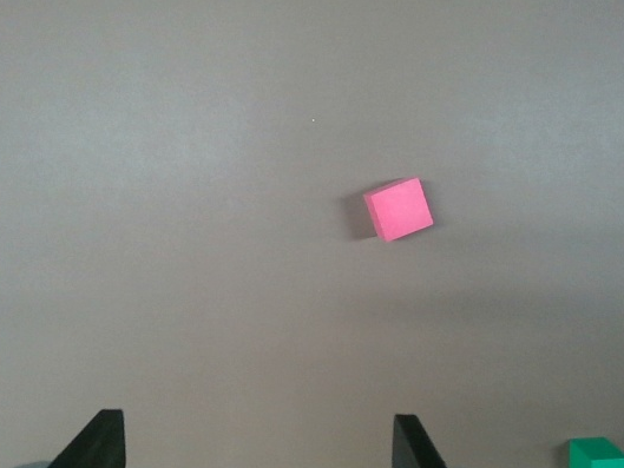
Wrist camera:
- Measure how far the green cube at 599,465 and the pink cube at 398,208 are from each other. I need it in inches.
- Close to 17.4in.
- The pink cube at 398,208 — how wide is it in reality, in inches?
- 2.6in
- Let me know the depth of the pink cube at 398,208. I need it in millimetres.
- Its depth is about 538mm.
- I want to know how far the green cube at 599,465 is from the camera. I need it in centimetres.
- Looks like 60.0cm.
